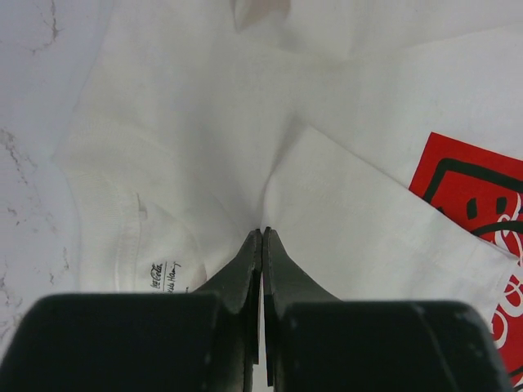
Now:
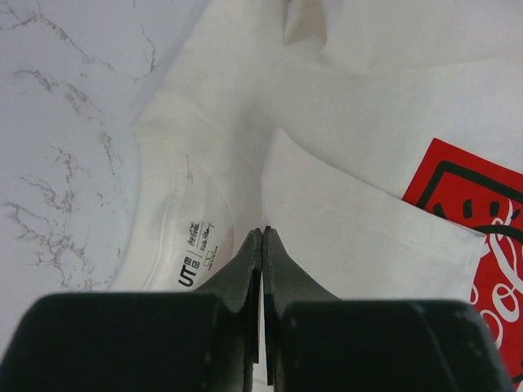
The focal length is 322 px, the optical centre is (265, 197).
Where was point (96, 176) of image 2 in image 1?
[3, 187]
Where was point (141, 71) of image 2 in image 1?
[39, 38]
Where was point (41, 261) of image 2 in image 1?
out of view
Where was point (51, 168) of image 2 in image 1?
out of view
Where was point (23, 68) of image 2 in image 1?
out of view
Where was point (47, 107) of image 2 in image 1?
out of view
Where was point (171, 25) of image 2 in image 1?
out of view
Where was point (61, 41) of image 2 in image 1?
out of view
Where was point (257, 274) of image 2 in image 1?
on the gripper
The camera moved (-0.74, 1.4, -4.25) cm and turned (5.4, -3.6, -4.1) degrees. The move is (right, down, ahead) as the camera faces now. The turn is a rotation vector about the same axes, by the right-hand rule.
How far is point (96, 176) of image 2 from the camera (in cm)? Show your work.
Match in image 1: (3, 187)
Lens distortion: small
With the camera's turn undone = (3, 187) rotated by (-5.4, 3.6, 4.1) degrees = (36, 200)
Parallax in x = 36 - 96 = -60 px
Pixels from centre = 36 - 265 = -229 px
Depth = (focal length · move right - pixels from centre · move ahead) / parallax = (322 · (-0.74) - (-229) · (-4.25)) / (-60) = (-238.28 - 973.25) / (-60) = -1211.53 / (-60) = 20.2 cm
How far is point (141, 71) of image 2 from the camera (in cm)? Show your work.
Match in image 1: (39, 38)
Lens distortion: small
With the camera's turn undone = (39, 38) rotated by (-5.4, 3.6, 4.1) degrees = (86, 66)
Parallax in x = 86 - 141 = -55 px
Pixels from centre = 86 - 265 = -179 px
Depth = (focal length · move right - pixels from centre · move ahead) / parallax = (322 · (-0.74) - (-179) · (-4.25)) / (-55) = (-238.28 - 760.75) / (-55) = -999.03 / (-55) = 18.2 cm
